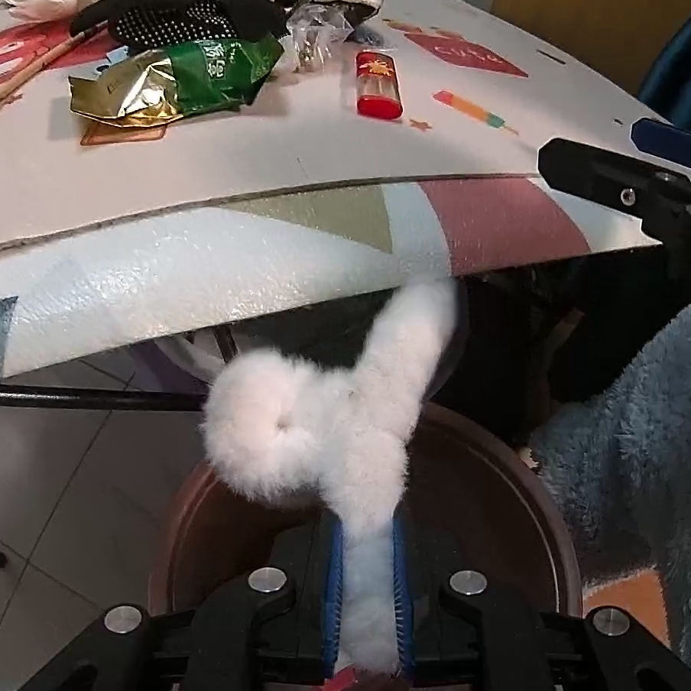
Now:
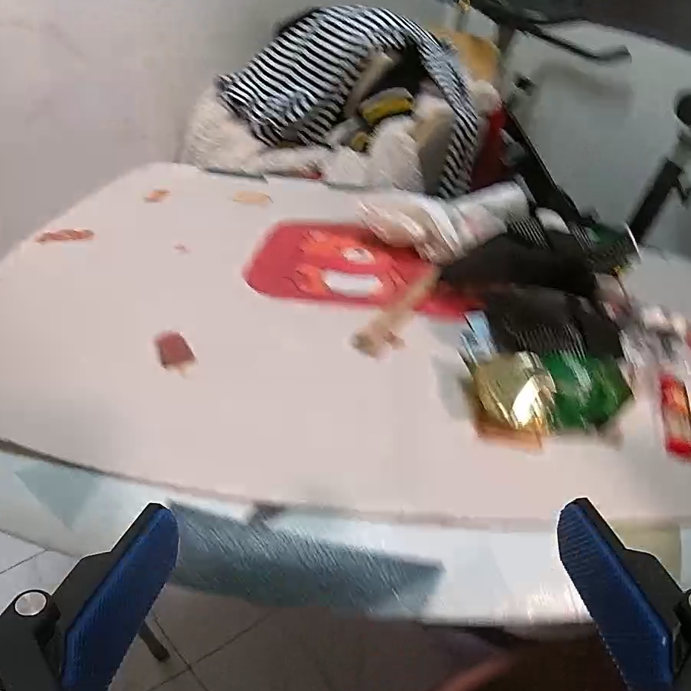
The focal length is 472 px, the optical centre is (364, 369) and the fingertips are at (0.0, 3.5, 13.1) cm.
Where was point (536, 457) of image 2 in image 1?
[153, 146]
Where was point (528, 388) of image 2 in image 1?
[141, 78]
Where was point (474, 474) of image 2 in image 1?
[67, 186]
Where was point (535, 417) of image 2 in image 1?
[150, 105]
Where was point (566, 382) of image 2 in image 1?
[188, 57]
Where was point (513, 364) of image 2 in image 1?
[127, 63]
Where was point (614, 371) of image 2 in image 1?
[269, 42]
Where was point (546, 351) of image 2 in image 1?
[177, 43]
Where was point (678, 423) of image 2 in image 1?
[375, 85]
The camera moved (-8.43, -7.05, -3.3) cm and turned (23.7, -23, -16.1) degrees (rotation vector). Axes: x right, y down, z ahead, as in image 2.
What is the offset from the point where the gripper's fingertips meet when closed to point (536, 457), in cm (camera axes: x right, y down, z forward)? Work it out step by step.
In image 1: (153, 146)
Lens distortion: too large to triangulate
Estimated depth ≈ 23.7 cm
Right of the camera ≈ 9.2 cm
Down from the camera ≈ 4.7 cm
Offset = (right, down, depth) − fingertips = (9.2, 4.7, 23.7) − (0.0, 3.5, 13.1) = (9.2, 1.2, 10.6) cm
Is that point where the fingertips would close? no
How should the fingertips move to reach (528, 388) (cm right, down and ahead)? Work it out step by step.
In image 1: (141, 78)
Lens distortion: too large to triangulate
Estimated depth ≈ 25.4 cm
Right of the camera ≈ 9.3 cm
Down from the camera ≈ 1.0 cm
Offset = (right, down, depth) − fingertips = (9.3, 1.0, 25.4) − (0.0, 3.5, 13.1) = (9.3, -2.5, 12.3) cm
Is that point where the fingertips would close? no
